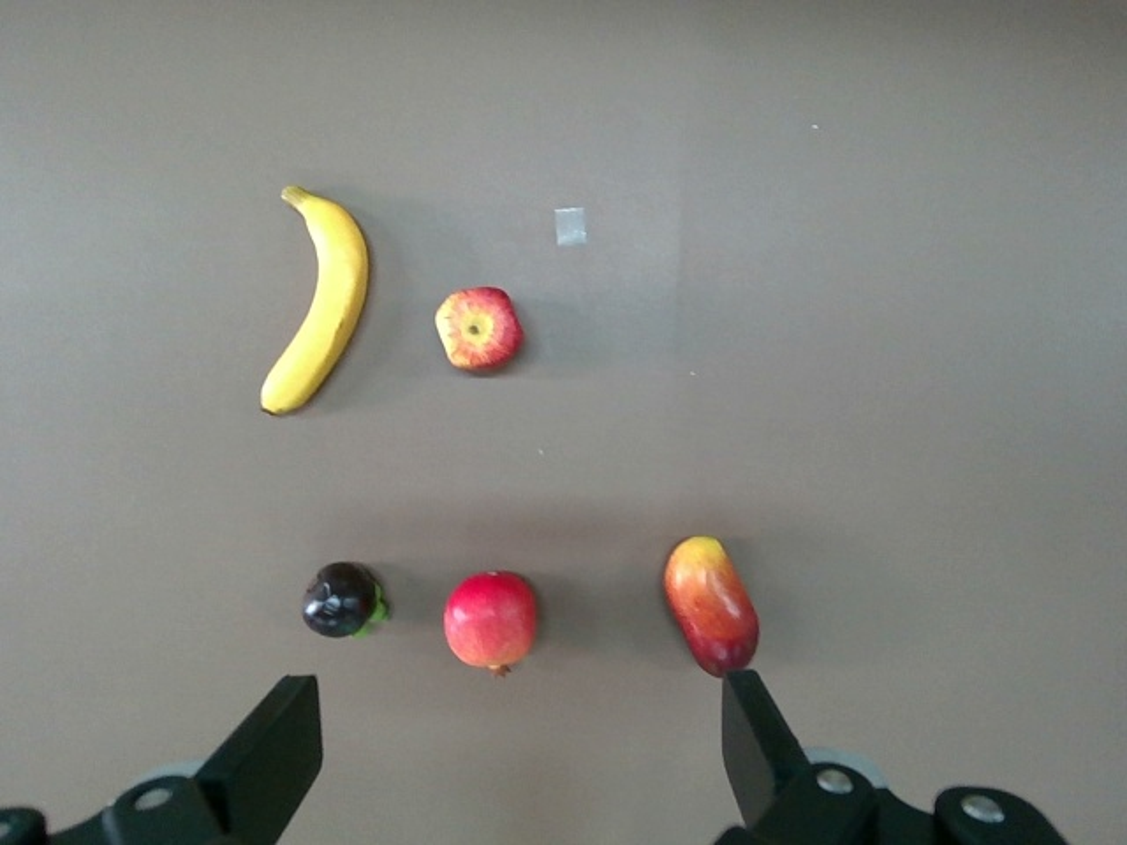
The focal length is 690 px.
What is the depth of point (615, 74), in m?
0.556
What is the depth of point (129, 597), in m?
0.625
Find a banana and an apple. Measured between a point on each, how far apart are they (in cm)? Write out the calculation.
Banana: at (321, 300), depth ≈ 55.3 cm
Apple: at (479, 328), depth ≈ 52.3 cm
Gap in the image plane ≈ 13.6 cm
Depth gap = 55.3 − 52.3 = 3.0 cm
Straight-line distance = √(gap in the image plane² + depth gap²) = √(13.6² + 3.0²) = 13.9 cm
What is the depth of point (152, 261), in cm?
58.9
